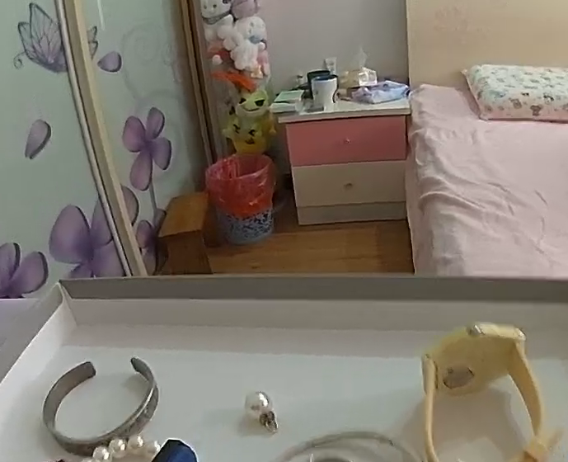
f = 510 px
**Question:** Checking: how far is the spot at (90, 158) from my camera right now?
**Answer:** Maybe 141 cm.

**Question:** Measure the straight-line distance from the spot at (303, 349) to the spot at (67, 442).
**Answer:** Roughly 13 cm.

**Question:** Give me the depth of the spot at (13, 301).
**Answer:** Looks like 38 cm.

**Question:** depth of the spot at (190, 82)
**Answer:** It's roughly 209 cm from the lens.

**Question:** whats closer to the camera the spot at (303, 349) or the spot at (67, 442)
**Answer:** The spot at (67, 442), by the look of it.

